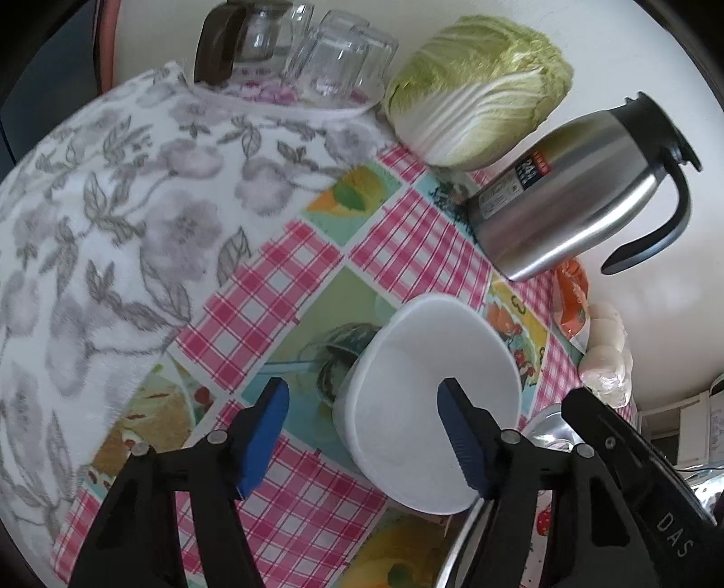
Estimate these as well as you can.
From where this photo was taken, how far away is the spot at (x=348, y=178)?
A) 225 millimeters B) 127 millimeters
A
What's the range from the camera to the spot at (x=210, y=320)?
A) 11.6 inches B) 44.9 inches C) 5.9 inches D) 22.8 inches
C
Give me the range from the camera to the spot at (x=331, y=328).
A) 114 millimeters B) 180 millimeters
B
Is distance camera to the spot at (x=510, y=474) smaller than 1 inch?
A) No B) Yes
A
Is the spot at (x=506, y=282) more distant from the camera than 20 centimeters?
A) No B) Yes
B
